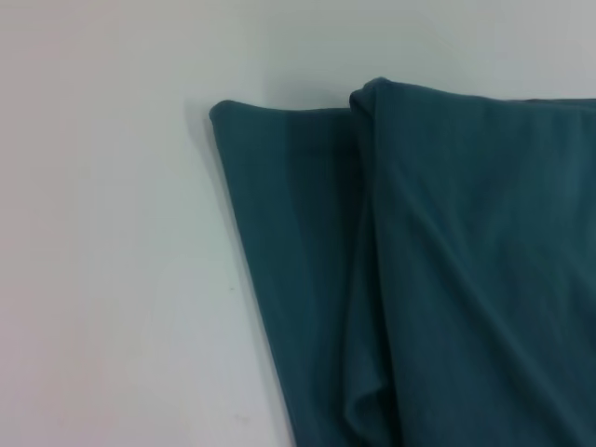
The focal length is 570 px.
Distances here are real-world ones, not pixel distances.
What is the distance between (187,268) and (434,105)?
12.9 centimetres

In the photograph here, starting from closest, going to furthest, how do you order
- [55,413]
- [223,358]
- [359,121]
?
1. [55,413]
2. [223,358]
3. [359,121]

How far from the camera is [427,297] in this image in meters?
0.218

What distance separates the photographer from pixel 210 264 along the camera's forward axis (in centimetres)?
22.3

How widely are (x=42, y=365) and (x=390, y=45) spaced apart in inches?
9.17

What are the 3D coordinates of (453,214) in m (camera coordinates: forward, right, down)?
(0.238, 0.068, -0.005)

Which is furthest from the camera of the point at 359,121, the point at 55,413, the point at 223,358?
the point at 359,121

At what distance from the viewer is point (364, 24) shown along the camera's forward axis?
0.311m

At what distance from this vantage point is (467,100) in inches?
10.44

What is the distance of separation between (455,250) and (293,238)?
0.066 meters

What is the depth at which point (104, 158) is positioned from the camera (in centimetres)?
22.9

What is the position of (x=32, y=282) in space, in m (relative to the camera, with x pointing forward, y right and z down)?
(0.200, -0.091, 0.019)

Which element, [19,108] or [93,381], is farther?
[19,108]

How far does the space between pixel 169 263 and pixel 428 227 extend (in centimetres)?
10.3

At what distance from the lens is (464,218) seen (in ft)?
0.789

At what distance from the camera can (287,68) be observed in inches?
11.04

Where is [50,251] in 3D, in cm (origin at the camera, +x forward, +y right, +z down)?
(20.7, -8.7, 0.9)

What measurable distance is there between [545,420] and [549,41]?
246 millimetres

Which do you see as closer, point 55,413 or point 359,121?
point 55,413

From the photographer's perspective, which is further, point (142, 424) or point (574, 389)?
point (574, 389)

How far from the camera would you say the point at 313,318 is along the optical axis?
223mm

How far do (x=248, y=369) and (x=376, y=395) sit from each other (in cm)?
4.8

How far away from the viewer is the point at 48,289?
0.201 m
